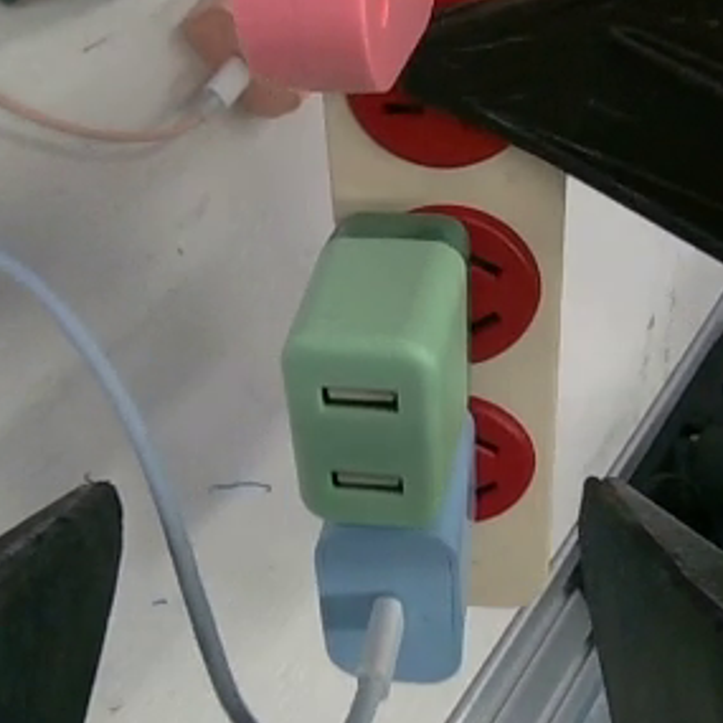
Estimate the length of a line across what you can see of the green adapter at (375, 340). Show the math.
Real span ≈ 5.6 cm
Endpoints: (375, 214), (375, 523)
Span in pixels = 523 - 214 = 309 px
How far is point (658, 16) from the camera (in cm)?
15.3
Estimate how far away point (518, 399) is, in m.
0.211
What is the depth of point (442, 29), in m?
0.162
